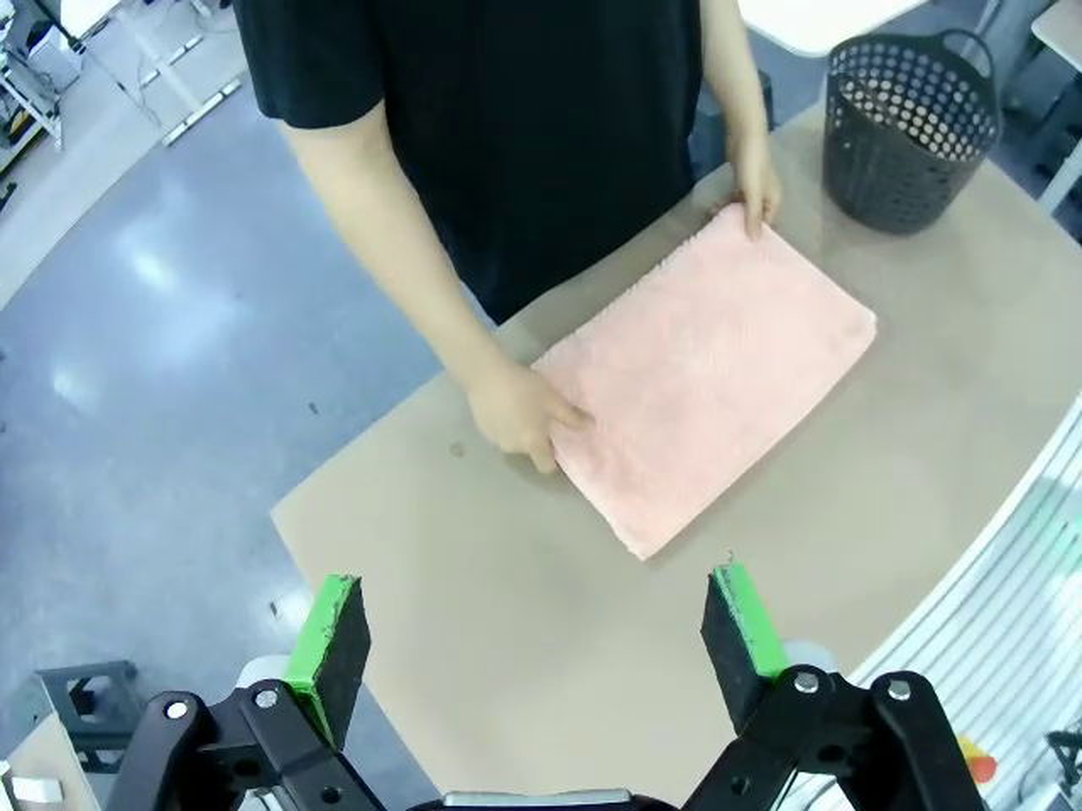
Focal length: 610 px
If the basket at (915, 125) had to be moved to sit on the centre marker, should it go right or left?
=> left
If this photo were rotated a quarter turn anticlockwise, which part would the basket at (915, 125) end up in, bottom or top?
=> top
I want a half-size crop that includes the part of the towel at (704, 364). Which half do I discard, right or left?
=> left
